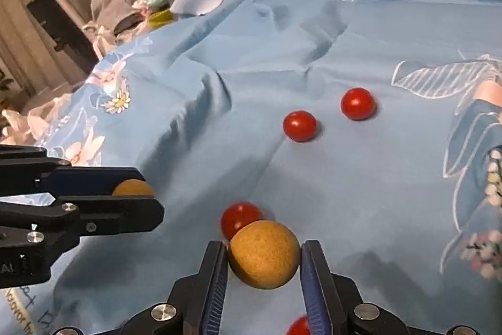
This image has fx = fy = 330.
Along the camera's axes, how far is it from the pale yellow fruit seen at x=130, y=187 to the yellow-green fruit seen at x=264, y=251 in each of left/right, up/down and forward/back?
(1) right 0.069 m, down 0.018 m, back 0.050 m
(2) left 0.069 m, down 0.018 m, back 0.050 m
(1) right 0.069 m, down 0.018 m, back 0.050 m

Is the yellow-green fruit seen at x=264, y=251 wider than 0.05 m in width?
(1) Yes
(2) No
(2) No

